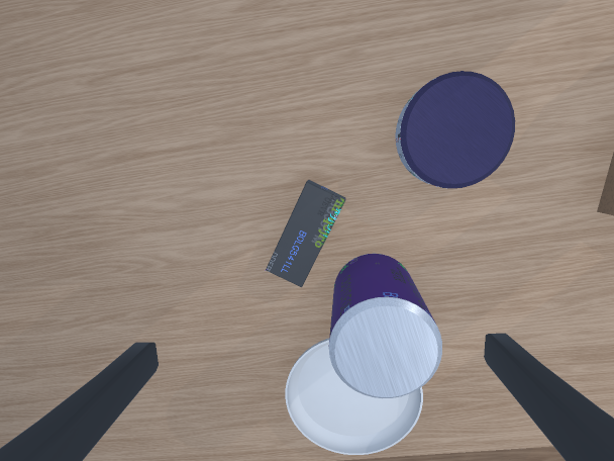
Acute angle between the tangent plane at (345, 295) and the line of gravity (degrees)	0 degrees
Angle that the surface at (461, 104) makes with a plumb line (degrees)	90 degrees
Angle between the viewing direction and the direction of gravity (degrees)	14 degrees
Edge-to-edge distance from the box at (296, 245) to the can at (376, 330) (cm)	2.5 cm
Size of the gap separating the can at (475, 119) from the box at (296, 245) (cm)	5.6 cm
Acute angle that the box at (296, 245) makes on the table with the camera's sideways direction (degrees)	65 degrees
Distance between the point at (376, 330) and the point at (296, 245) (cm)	11.3 cm
